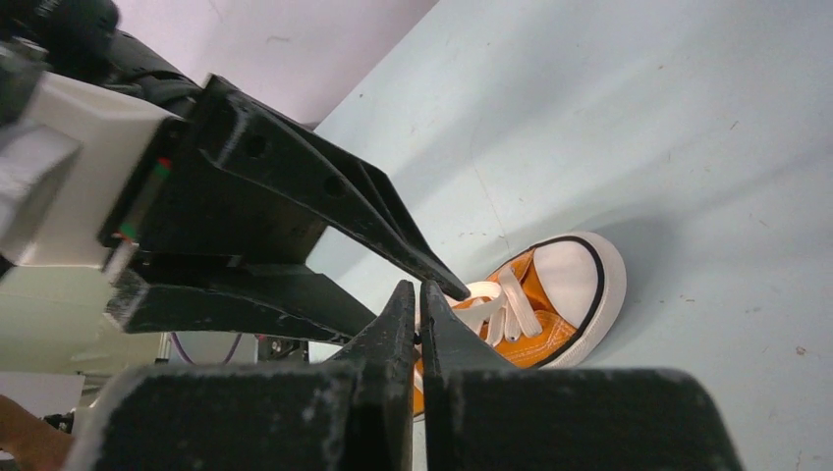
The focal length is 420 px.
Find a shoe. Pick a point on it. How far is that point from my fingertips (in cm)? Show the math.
Where the fingertips would meet: pixel (418, 287), depth: about 14.9 cm
Shoe: pixel (542, 308), depth: about 28.7 cm
Forward = object depth - fingertip depth = 28.7 - 14.9 = 13.8 cm
Right of the fingertips: about 8.4 cm
Down from the fingertips: about 3.1 cm
Distance = sqrt(forward^2 + right^2 + down^2) = sqrt(13.8^2 + 8.4^2 + 3.1^2) = 16.5 cm
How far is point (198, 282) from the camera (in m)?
0.15
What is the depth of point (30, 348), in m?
1.79
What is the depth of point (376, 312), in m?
0.47
